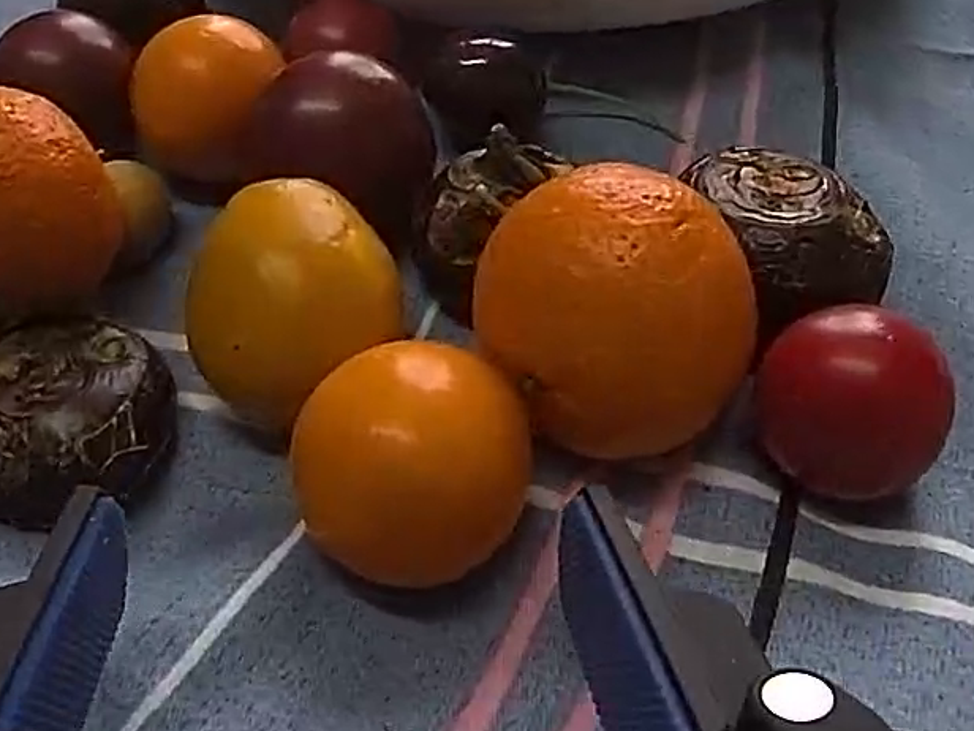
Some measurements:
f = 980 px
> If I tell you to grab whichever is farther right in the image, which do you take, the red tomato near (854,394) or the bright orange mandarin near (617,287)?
the red tomato
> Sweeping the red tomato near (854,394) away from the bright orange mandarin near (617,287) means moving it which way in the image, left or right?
right
